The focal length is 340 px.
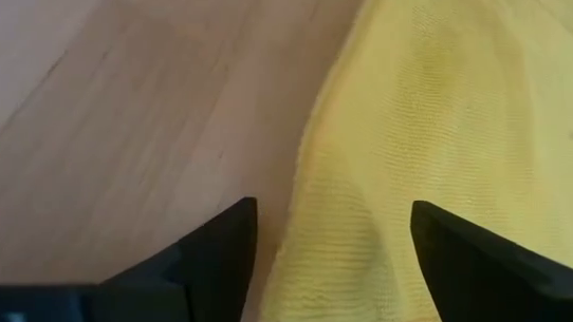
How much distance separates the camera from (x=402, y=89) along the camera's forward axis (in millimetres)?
148

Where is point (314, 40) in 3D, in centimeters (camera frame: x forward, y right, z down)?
(14.3, 1.2, -5.1)

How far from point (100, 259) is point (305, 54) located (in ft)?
0.332

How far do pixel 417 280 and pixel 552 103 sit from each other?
15.1cm

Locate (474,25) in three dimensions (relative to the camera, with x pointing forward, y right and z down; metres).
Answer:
(0.183, 0.104, -0.075)

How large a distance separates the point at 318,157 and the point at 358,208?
2.3 centimetres

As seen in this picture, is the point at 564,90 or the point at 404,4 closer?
the point at 404,4

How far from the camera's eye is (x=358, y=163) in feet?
0.420

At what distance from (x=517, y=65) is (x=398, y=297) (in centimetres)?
15.6

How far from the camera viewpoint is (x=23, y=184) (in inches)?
3.67

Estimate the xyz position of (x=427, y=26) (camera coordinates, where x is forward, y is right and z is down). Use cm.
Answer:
(16.7, 7.1, -6.7)

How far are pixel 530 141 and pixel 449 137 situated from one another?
0.060m

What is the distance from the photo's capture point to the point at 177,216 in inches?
4.09

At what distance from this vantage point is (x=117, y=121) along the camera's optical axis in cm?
10.6

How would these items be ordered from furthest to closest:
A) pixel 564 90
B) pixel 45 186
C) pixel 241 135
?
1. pixel 564 90
2. pixel 241 135
3. pixel 45 186

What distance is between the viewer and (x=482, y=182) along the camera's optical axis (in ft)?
0.500

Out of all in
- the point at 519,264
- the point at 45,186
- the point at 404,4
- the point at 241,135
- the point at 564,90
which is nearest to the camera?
the point at 519,264

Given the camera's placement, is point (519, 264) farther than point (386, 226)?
No

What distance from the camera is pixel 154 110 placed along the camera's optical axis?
111 millimetres

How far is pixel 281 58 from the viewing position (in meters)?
0.135

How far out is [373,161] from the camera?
0.430 ft

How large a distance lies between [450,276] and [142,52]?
0.372 ft

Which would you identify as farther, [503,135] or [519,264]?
[503,135]
